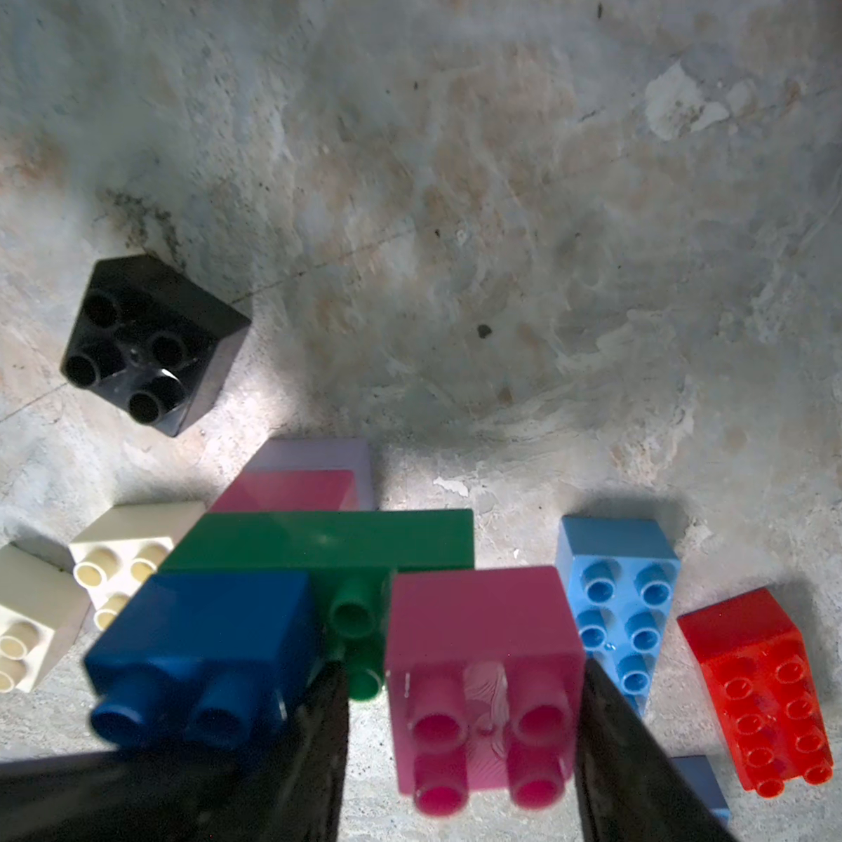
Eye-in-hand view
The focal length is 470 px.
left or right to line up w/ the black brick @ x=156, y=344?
Left
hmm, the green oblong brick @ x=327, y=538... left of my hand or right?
Left
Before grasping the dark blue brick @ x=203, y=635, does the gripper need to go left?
Yes
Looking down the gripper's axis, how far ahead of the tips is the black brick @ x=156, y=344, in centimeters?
4.3 cm
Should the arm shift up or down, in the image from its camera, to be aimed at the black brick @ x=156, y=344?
Up
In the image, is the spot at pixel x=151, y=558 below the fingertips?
No
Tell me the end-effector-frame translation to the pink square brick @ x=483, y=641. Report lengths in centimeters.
0.5 cm to the right, 2.5 cm up and 1.1 cm back
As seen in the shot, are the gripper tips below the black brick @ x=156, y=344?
Yes
